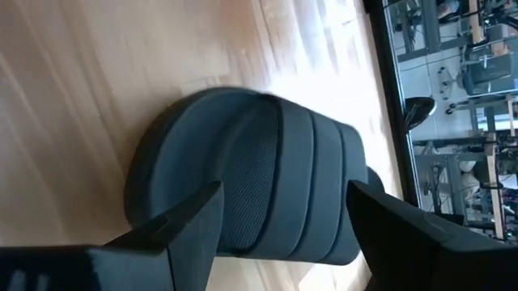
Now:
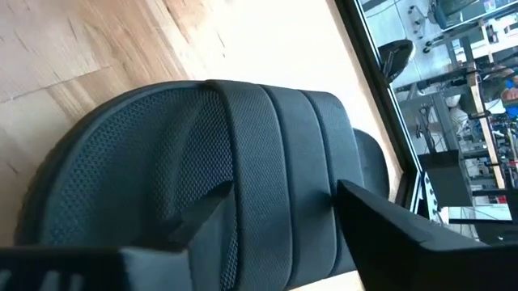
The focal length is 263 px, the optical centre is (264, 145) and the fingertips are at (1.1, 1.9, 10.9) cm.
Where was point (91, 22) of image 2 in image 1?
[231, 44]
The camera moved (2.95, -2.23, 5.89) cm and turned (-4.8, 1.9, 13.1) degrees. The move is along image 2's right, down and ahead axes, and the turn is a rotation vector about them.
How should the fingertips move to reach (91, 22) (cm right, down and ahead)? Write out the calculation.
Match in image 1: (231, 44)
Lens distortion: small
With the camera's turn undone = (231, 44) rotated by (4.8, -1.9, -13.1) degrees = (195, 29)
Shift in x = 195 - 91 = 104 px
Pixels from centre = 195 - 264 = -69 px
Depth = (focal length * move right - pixels from centre * move ahead) / shift = (263 * 2.95 - (-69) * 5.89) / 104 = (775.85 - (-406.41)) / 104 = 1182.26 / 104 = 11.4 cm
Right of the camera = (x - centre x) * depth / focal length = (91 - 264) * 11.4 / 263 = -7.5 cm
Down from the camera = (y - centre y) * depth / focal length = (22 - 145) * 11.4 / 263 = -5.3 cm
Offset = (right, down, depth) - fingertips = (-7.5, -5.3, 11.4) - (1.1, 1.9, 10.9) = (-8.6, -7.2, 0.5) cm
Is that point where the fingertips would close? no
